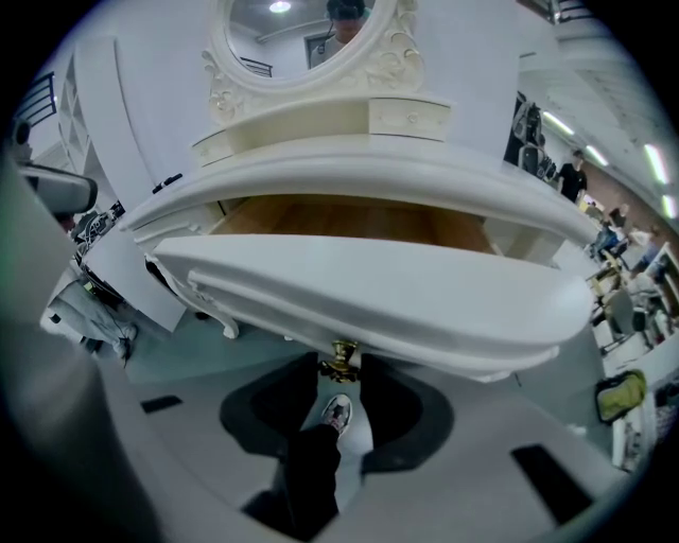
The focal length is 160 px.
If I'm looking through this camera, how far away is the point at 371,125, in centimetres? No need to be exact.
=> 27 centimetres from the camera.
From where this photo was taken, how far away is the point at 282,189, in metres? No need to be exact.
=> 0.12 metres, roughly.
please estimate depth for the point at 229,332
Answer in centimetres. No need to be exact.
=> The depth is 72 centimetres.
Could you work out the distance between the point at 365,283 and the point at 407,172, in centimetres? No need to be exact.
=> Close to 7 centimetres.
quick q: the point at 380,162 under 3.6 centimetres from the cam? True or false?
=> false
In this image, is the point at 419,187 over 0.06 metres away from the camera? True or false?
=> true
